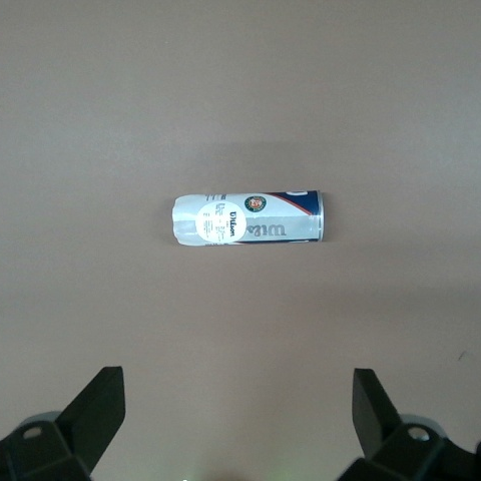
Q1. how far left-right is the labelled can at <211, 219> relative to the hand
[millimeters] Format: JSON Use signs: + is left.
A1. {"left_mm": 61}

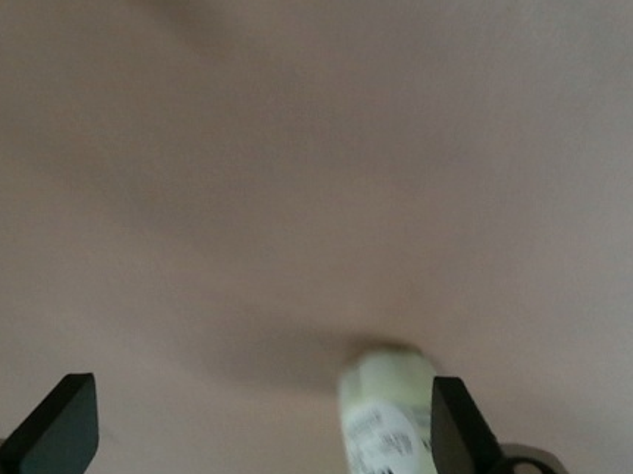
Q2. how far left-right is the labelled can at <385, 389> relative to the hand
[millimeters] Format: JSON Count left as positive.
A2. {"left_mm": -66}

